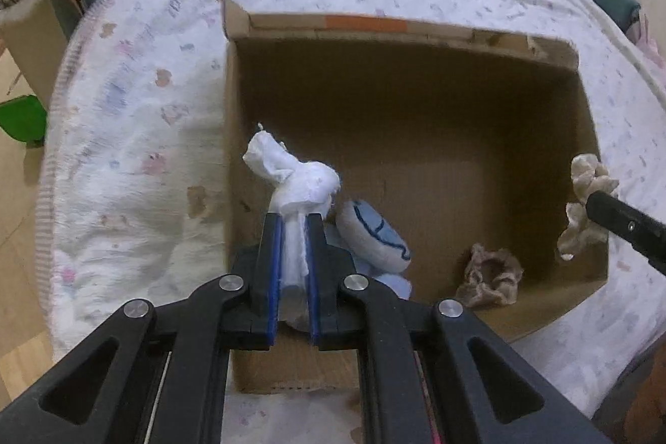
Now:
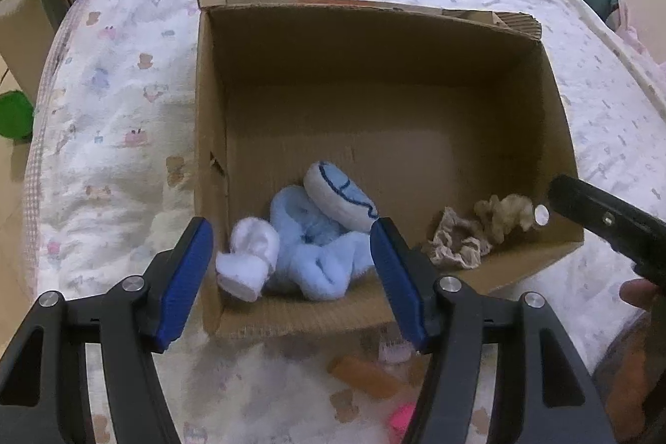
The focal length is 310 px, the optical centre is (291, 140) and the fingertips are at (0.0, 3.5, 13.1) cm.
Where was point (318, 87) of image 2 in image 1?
[350, 116]
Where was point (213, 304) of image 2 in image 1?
[244, 361]
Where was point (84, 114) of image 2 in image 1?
[99, 136]
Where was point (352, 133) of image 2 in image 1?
[385, 166]
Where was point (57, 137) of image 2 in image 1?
[70, 160]
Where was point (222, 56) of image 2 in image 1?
[248, 83]
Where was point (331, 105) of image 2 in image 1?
[363, 135]
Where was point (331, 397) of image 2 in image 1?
[351, 431]
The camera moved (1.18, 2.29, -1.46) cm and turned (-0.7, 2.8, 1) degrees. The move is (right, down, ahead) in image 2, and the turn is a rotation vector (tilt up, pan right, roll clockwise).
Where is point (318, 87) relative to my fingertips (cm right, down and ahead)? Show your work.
Match in image 1: (350, 116)
Lens distortion: small
Without the rotation = (350, 116) rotated by (0.7, -2.8, -1) degrees = (334, 112)
Shift in y = 112 - 87 = 25 px
Pixels from centre = 112 - 140 = -28 px
Depth = (focal length * move down - pixels from centre * move ahead) / shift = (310 * 2.29 - (-28) * (-1.46)) / 25 = (709.9 - 40.88) / 25 = 669.02 / 25 = 26.8 cm
Right of the camera = (x - centre x) * depth / focal length = (318 - 291) * 26.8 / 310 = 2.3 cm
Down from the camera = (y - centre y) * depth / focal length = (87 - 140) * 26.8 / 310 = -4.6 cm
Offset = (right, down, depth) - fingertips = (2.3, -4.6, 26.8) - (0.0, 3.5, 13.1) = (2.3, -8.1, 13.7) cm
If I closed now, would that point be between the fingertips? no
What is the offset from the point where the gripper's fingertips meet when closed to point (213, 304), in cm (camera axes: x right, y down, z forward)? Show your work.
Match in image 1: (244, 361)
Lens distortion: too large to triangulate
Estimated depth: about 13.7 cm
Right of the camera: about -3.9 cm
Down from the camera: about 8.2 cm
Offset = (right, down, depth) - fingertips = (-3.9, 8.2, 13.7) - (0.0, 3.5, 13.1) = (-3.9, 4.7, 0.6) cm
If I closed now, would that point be between the fingertips? no
